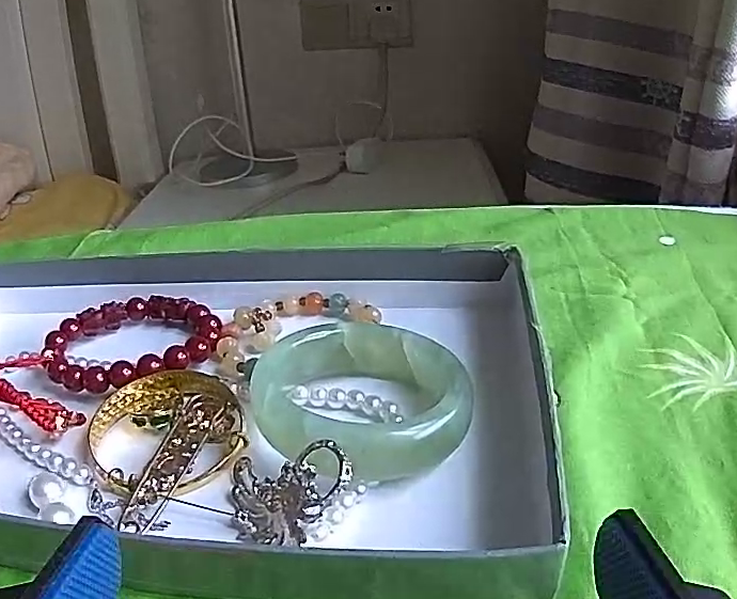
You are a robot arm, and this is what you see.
(1) Find the silver brooch. Give the pixel, then the depth in centimeters.
Solution: x=287, y=494, 19.4 cm
